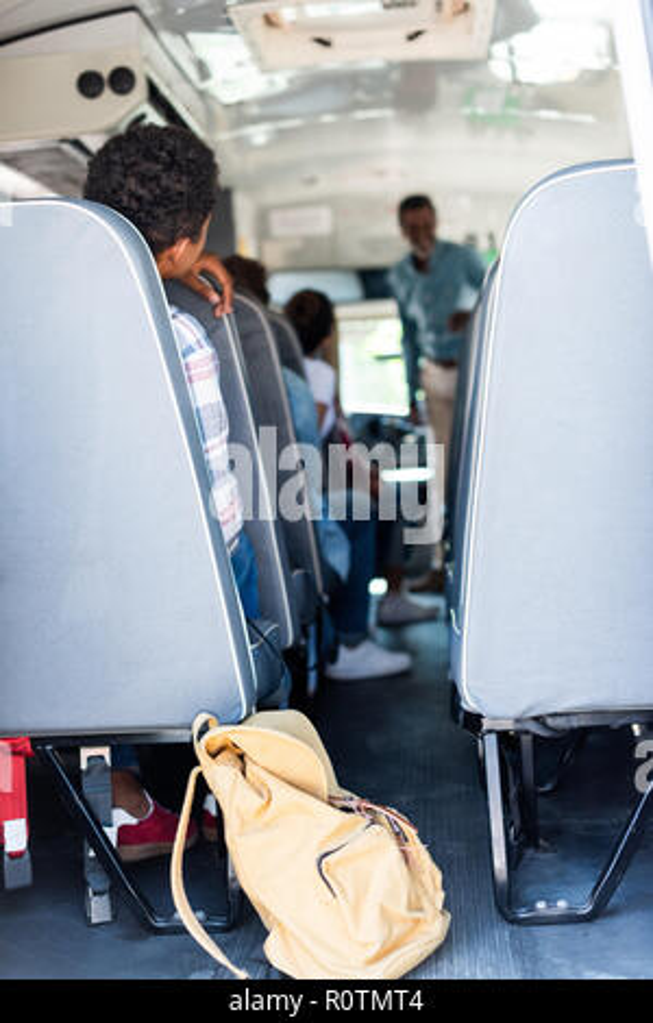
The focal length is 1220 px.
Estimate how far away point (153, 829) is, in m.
2.65
